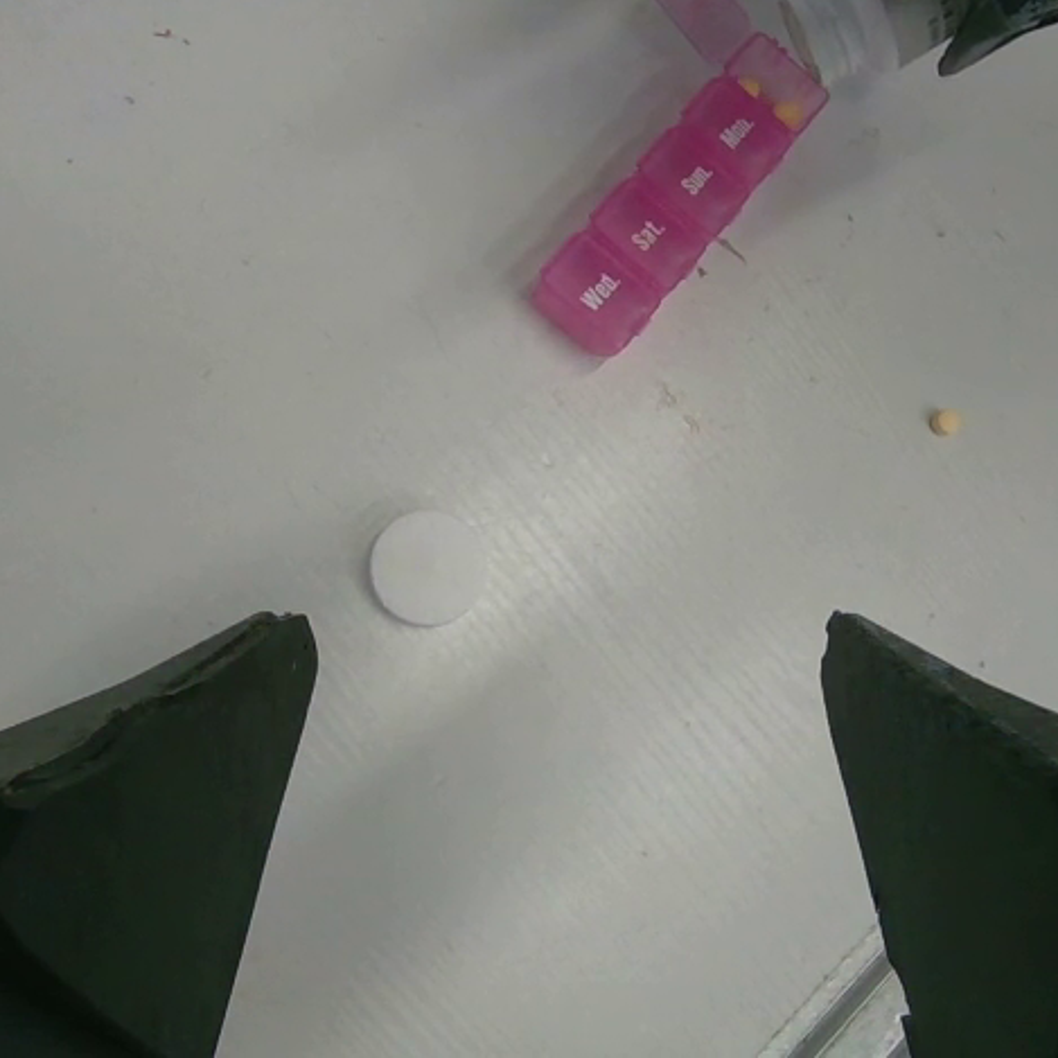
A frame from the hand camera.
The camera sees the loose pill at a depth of 35.6 cm.
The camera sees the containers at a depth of 31.5 cm.
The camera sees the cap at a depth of 30.1 cm.
